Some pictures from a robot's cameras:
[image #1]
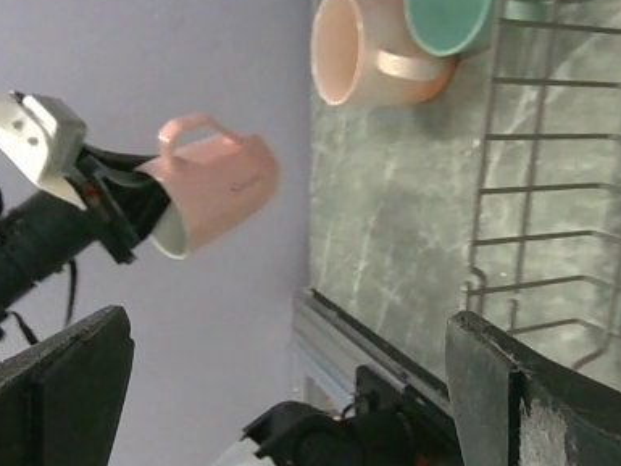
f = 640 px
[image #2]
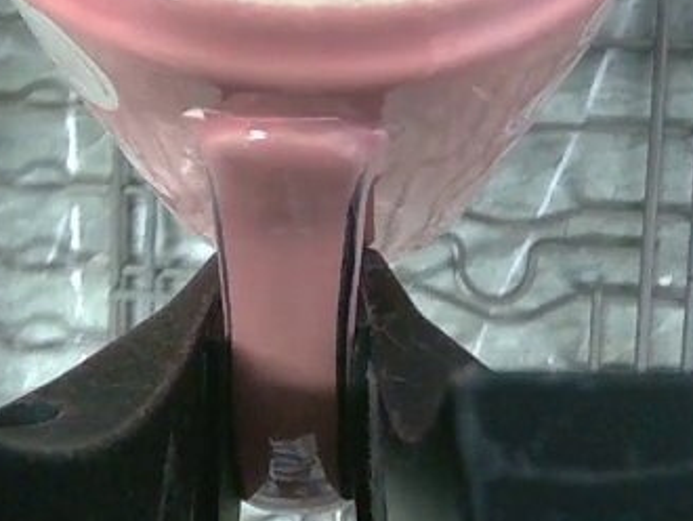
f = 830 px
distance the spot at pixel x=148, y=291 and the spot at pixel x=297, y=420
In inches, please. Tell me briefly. Looks like 8.0 inches.
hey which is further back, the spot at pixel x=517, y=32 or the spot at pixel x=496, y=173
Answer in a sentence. The spot at pixel x=496, y=173 lies farther out.
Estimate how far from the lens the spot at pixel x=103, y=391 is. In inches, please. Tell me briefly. Roughly 3.2 inches.
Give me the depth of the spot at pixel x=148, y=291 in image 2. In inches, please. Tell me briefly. About 12.0 inches from the camera.
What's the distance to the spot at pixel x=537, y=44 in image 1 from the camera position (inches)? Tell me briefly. About 16.6 inches.
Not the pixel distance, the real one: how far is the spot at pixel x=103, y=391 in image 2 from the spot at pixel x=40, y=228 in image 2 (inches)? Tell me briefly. About 9.5 inches, straight-line.
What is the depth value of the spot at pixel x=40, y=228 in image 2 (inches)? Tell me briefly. Close to 12.0 inches.
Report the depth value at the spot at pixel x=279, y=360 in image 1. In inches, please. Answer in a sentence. I'd estimate 34.1 inches.
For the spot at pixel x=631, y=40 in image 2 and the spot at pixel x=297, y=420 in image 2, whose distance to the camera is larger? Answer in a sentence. The spot at pixel x=631, y=40 in image 2 is the more distant one.
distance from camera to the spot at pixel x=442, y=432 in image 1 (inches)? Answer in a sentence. It's 21.6 inches away.
